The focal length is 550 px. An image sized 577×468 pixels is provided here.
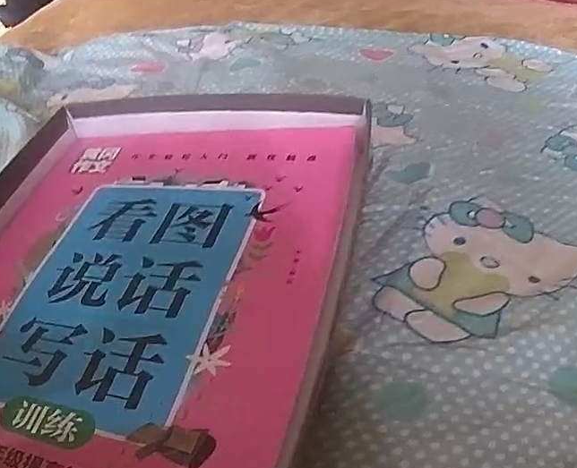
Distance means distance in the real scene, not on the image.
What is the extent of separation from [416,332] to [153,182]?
18.9 centimetres

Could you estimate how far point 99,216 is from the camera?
1.052ft

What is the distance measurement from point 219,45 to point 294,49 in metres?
0.073

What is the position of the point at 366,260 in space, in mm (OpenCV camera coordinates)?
(40, 13, 280)

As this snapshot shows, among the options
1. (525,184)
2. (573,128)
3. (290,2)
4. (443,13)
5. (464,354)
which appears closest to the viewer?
(464,354)

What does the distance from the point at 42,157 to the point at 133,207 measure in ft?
0.316

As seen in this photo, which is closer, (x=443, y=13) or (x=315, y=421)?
(x=315, y=421)

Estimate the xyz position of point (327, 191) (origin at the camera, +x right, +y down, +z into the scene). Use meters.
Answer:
(0.022, -0.024, 0.312)

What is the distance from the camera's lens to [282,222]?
298 mm

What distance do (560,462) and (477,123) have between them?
24.9cm

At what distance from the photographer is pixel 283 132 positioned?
355 mm

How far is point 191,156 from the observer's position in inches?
14.09

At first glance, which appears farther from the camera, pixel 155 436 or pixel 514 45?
pixel 514 45

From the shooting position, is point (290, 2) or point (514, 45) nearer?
point (514, 45)

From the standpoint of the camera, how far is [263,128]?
14.22 inches

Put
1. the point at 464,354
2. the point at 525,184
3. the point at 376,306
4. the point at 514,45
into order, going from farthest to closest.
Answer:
the point at 514,45, the point at 525,184, the point at 376,306, the point at 464,354

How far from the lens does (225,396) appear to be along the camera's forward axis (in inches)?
8.58

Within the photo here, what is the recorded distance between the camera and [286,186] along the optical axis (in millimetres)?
321

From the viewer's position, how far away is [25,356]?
24.2cm

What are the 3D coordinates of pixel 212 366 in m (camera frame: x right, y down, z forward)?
(-0.032, 0.057, 0.230)

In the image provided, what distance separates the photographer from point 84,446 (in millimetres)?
203

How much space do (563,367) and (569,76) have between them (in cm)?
31.1

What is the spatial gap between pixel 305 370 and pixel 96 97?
34.7cm
